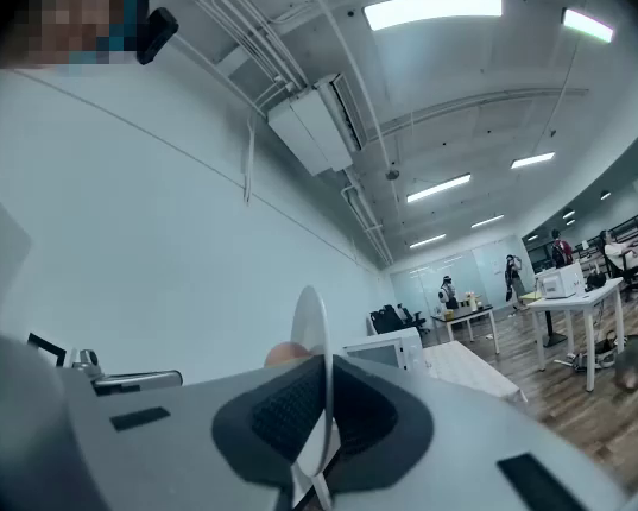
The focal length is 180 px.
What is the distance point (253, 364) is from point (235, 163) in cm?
130.2

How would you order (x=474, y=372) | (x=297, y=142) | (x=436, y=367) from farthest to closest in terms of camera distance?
1. (x=297, y=142)
2. (x=436, y=367)
3. (x=474, y=372)

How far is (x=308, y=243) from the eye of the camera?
1.807 m

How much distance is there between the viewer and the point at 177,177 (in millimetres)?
734

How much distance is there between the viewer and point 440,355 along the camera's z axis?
97.4cm

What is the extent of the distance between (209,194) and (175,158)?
0.269 m

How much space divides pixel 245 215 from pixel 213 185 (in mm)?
267

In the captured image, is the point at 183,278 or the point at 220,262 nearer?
the point at 183,278

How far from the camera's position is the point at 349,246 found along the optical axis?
3293 millimetres

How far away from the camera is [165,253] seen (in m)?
0.601

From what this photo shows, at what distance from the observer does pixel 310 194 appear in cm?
240.2

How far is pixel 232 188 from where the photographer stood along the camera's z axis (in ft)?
3.535

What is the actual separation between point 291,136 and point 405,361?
77.83 inches

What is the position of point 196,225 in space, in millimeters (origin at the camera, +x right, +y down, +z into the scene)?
(-589, -153, 776)

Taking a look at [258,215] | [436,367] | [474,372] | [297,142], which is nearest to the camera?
[474,372]

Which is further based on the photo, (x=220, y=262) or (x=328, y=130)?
(x=328, y=130)

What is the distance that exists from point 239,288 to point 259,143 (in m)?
1.512

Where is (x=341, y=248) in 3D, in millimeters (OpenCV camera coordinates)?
(350, -104, 2771)

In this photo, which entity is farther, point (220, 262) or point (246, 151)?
point (246, 151)

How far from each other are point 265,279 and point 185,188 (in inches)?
26.52

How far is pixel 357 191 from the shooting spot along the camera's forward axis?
245.1 cm

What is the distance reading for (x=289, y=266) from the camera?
1361 millimetres

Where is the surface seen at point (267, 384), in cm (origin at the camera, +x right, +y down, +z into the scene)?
(-2.6, 6.2, 7.4)
